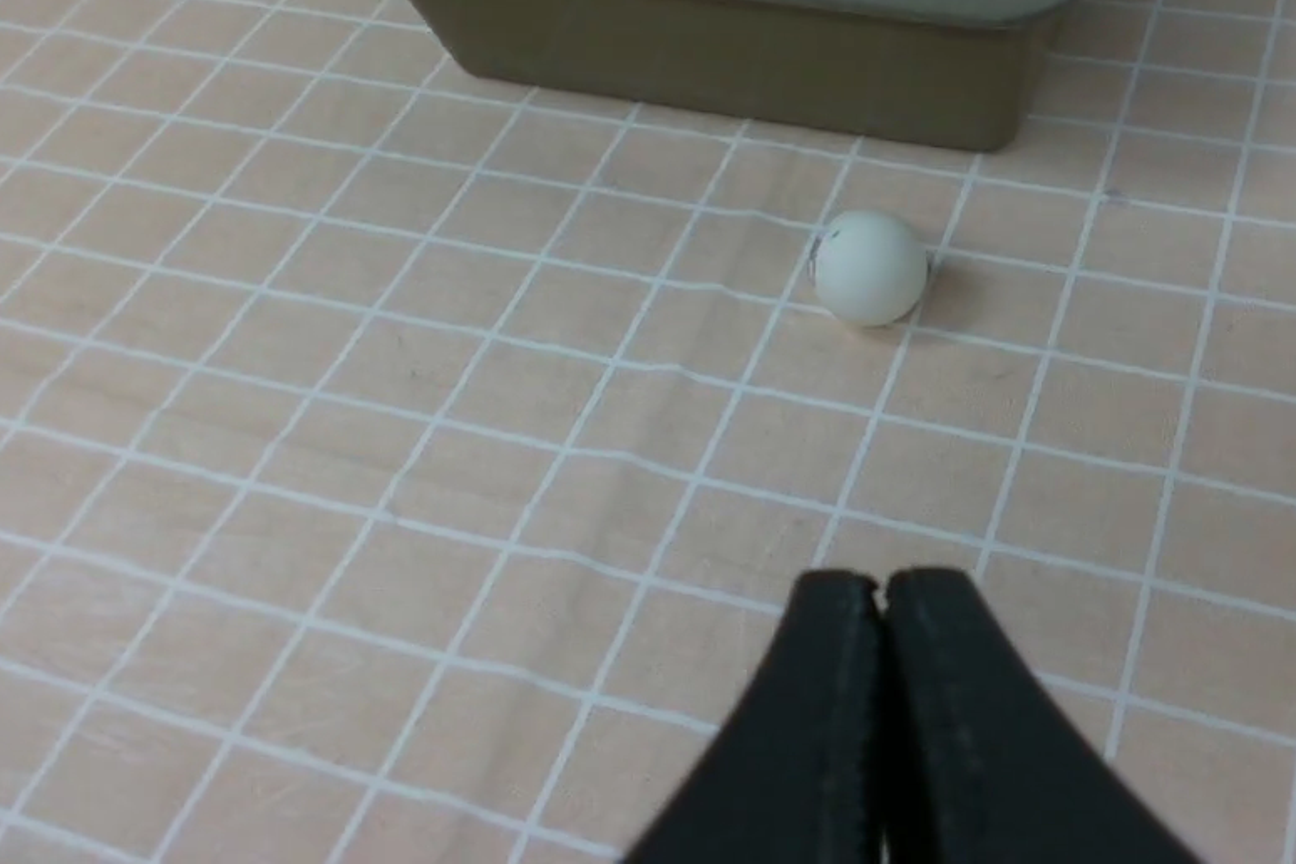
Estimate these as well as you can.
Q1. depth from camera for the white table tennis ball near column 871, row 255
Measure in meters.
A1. 0.501 m

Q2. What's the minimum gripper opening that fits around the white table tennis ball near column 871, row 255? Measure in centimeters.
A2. 3.8 cm

